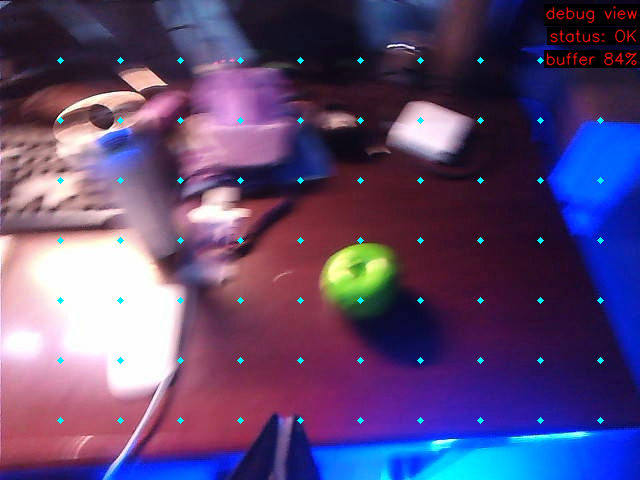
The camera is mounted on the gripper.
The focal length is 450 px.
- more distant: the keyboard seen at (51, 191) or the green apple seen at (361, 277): The keyboard
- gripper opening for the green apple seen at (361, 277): 0.082 meters
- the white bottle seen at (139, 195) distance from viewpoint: 0.468 meters
